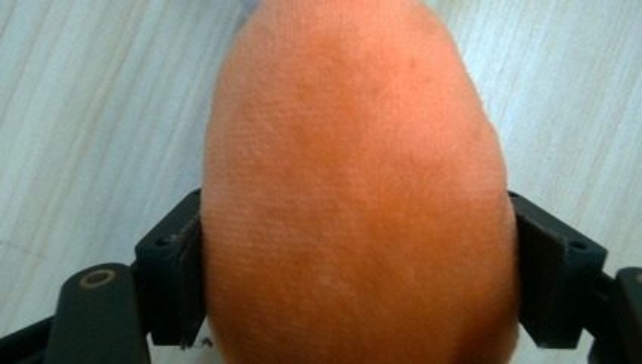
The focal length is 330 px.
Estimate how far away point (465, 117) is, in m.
0.066
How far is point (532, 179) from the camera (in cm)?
11.6
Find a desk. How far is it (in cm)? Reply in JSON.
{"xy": [82, 114], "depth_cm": 11.1}
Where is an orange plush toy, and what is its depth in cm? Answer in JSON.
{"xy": [356, 190], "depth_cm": 5.9}
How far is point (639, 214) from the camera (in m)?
0.117
